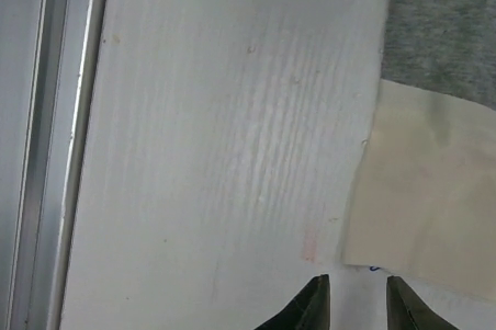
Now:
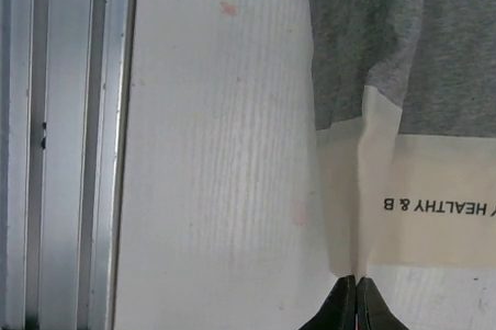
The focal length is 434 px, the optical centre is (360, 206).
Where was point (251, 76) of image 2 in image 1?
[268, 47]
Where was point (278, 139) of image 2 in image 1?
[294, 141]
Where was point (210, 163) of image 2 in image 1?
[198, 163]
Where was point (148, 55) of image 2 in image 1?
[128, 1]
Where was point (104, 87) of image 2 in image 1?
[64, 39]
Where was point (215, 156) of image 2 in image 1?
[206, 153]
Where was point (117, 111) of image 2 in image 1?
[80, 75]
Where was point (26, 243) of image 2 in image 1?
out of view
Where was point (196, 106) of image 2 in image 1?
[188, 82]
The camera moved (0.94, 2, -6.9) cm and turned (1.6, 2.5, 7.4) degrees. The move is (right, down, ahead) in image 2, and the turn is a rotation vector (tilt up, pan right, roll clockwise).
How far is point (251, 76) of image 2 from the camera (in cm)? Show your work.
In image 1: (268, 47)
Lens distortion: small
Corrected for the turn = (268, 47) rotated by (-1.6, -2.5, -7.4) degrees = (230, 73)
Shift in x = 230 - 251 = -21 px
Pixels from centre = 230 - 360 = -130 px
Depth = (focal length × move right - pixels from centre × move ahead) / shift = (434 × 0.94 - (-130) × (-6.9)) / (-21) = (407.96 - 897) / (-21) = -489.04 / (-21) = 23.3 cm
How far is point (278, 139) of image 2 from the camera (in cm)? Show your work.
In image 1: (294, 141)
Lens distortion: small
Corrected for the turn = (294, 141) rotated by (-1.6, -2.5, -7.4) degrees = (268, 163)
Shift in y = 163 - 139 = 24 px
Pixels from centre = 163 - 206 = -43 px
Depth = (focal length × move down - pixels from centre × move ahead) / shift = (434 × 2 - (-43) × (-6.9)) / 24 = (868 - 296.7) / 24 = 571.3 / 24 = 23.8 cm
